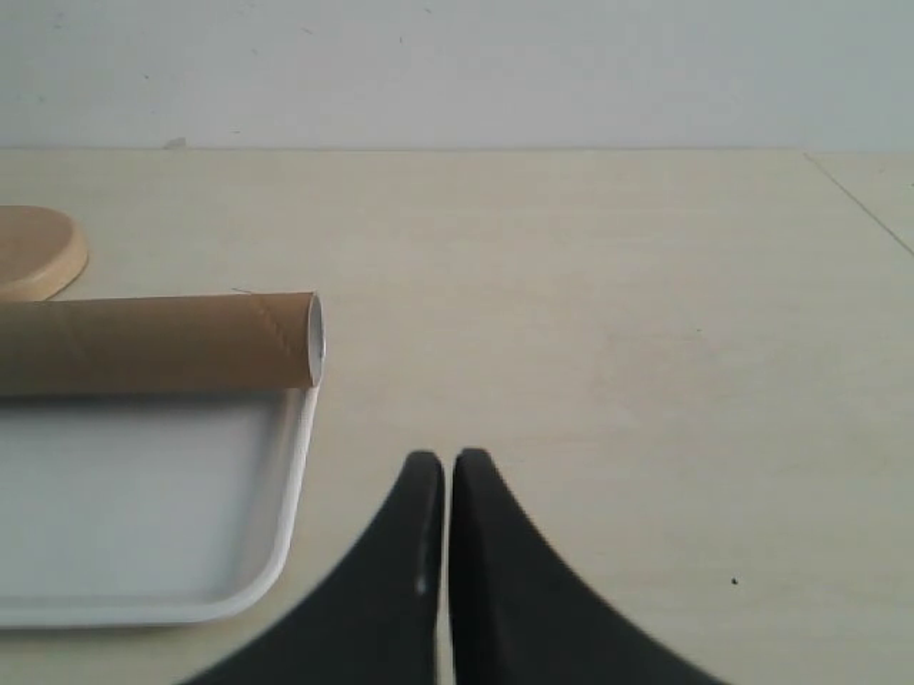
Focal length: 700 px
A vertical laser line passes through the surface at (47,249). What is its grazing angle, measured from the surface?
88 deg
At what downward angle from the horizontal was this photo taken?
38 deg
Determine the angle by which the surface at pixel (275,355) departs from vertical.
16 deg
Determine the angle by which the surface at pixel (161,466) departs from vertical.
89 deg
